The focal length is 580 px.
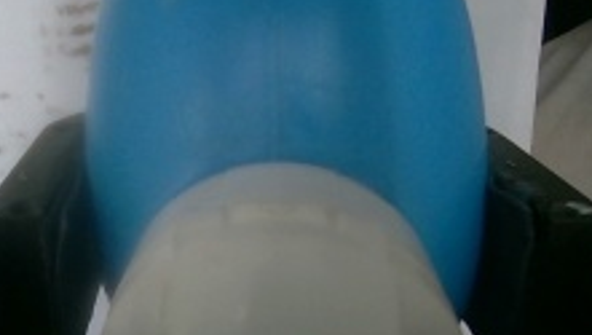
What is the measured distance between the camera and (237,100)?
0.07 metres

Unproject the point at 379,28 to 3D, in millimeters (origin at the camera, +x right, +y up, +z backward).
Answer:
(10, 17, -71)

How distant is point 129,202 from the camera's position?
0.244 feet

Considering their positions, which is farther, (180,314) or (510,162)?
(510,162)

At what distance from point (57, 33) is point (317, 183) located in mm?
276

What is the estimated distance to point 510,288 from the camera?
0.08 meters

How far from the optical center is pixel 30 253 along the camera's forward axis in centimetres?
6.9

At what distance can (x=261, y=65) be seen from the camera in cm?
6.8

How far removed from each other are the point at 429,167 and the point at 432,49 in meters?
0.01

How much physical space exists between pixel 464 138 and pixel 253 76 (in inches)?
1.18

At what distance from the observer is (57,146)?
0.09 m

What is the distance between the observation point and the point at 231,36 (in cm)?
6.8

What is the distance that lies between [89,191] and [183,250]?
2.9cm

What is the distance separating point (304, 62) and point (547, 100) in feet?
1.46

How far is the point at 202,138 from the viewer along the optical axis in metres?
0.07

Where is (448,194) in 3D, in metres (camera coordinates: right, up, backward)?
(0.019, -0.003, -0.079)

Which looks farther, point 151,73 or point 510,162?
point 510,162

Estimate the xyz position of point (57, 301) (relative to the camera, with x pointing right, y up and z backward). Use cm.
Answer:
(-3.1, -1.7, -7.2)

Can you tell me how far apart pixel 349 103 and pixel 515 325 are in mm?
38

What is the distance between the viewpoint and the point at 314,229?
6.2 centimetres

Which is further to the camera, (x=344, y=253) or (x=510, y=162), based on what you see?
(x=510, y=162)
